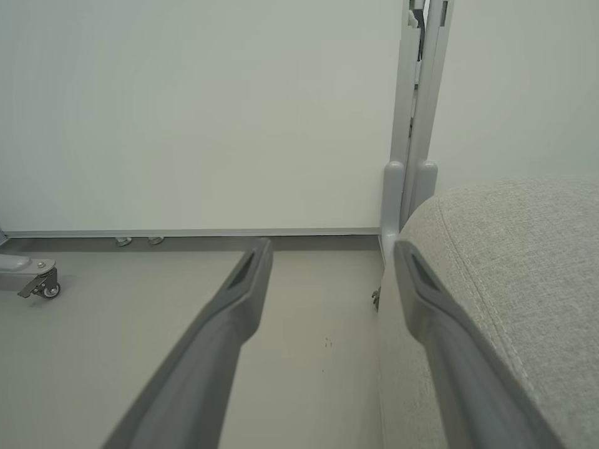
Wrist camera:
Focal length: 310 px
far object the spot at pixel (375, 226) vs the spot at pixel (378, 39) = The spot at pixel (375, 226).
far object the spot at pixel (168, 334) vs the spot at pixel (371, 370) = The spot at pixel (168, 334).
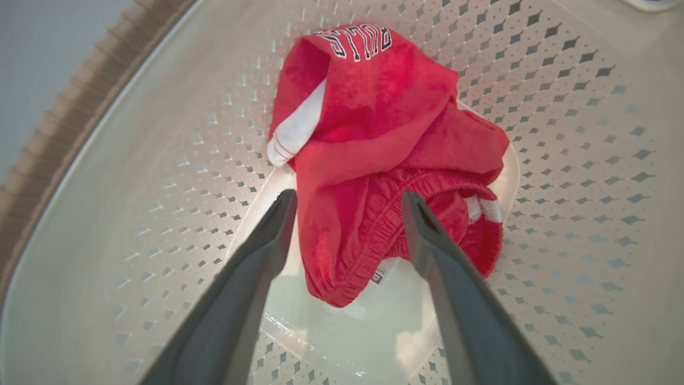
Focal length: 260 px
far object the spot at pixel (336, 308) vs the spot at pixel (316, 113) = The spot at pixel (336, 308).
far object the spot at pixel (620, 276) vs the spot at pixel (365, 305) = The spot at pixel (365, 305).
